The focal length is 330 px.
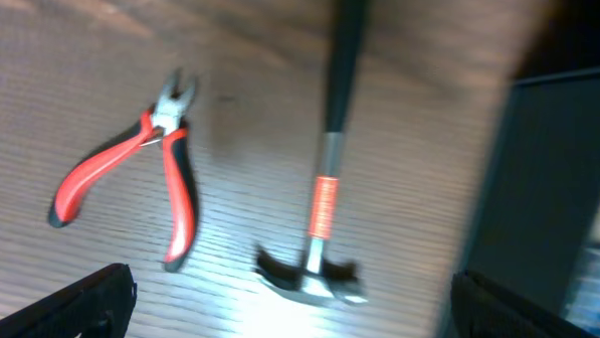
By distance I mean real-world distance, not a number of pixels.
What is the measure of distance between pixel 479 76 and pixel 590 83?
58 millimetres

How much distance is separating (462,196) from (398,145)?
54 millimetres

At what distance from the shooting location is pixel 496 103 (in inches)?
7.72

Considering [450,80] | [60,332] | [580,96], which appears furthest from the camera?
[450,80]

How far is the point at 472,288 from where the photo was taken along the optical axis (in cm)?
8.6

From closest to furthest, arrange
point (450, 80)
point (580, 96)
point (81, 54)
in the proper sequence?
point (580, 96)
point (81, 54)
point (450, 80)

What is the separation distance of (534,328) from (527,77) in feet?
0.590

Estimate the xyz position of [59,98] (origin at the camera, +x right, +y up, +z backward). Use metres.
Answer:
(-0.131, 0.039, -0.173)

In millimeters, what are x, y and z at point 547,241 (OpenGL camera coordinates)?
(108, -32, -143)

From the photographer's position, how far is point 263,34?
0.584 ft

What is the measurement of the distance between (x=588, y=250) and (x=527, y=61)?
0.392 feet

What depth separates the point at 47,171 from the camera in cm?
17.9

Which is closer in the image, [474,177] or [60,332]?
[60,332]

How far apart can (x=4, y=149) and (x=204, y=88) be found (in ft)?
0.378

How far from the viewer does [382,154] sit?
0.195 meters

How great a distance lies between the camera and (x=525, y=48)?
0.192 meters

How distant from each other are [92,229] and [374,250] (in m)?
0.169

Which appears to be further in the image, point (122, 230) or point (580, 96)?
point (122, 230)

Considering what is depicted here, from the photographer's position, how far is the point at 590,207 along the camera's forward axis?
0.128 meters

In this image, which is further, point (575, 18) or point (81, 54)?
point (575, 18)

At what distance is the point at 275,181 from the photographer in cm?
19.2

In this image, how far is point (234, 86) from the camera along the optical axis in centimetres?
18.1

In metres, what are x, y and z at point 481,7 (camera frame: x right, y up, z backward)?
(0.104, 0.092, -0.186)
